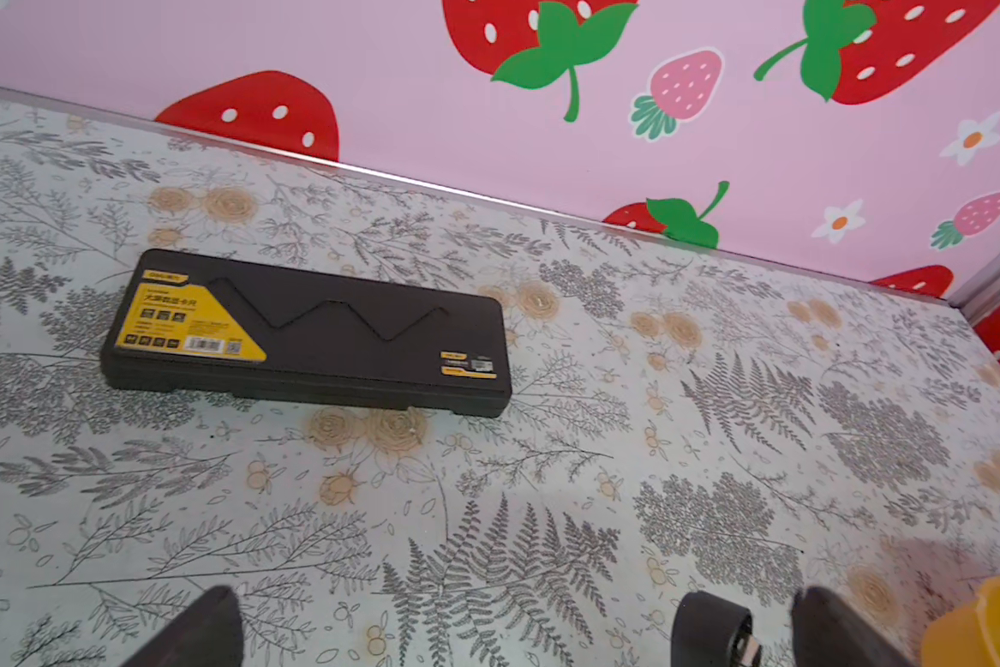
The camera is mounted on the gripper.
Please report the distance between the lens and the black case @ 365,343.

Estimated at 38.8 cm.

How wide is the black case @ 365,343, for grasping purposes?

Something like 8.9 cm.

